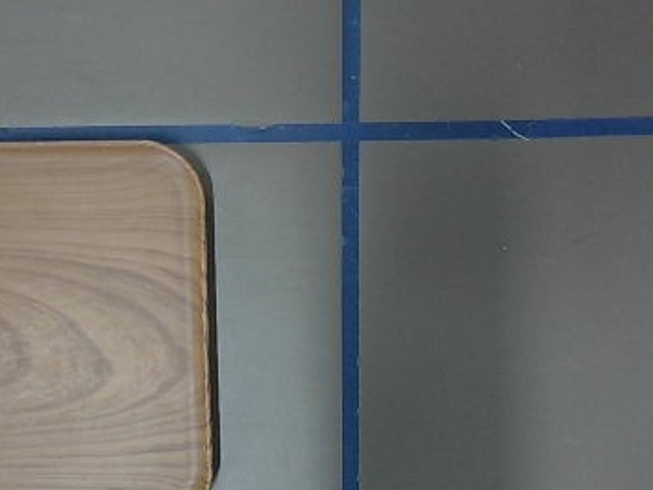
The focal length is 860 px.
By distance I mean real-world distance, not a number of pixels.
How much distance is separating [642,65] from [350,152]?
0.167 meters

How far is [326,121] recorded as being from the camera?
48.2 cm

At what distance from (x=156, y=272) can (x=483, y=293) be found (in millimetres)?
188

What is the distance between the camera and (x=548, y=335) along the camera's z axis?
0.500m

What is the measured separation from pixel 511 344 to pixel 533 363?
0.69 inches

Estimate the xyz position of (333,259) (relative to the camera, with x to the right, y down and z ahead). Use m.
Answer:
(0.004, 0.009, 0.490)

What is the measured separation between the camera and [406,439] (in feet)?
1.647

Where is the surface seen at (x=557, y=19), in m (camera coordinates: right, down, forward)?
(0.125, -0.122, 0.483)

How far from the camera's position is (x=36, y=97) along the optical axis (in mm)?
474

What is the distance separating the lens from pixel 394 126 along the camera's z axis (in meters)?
0.484

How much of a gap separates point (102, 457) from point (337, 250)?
18.5cm

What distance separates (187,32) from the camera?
474mm

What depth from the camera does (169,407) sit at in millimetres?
492

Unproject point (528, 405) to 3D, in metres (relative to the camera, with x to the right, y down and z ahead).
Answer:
(0.119, 0.095, 0.504)

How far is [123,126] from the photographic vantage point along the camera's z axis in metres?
0.477

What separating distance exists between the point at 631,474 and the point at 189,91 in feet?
1.123

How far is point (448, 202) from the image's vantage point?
49.0 centimetres

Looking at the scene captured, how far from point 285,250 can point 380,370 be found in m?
0.089
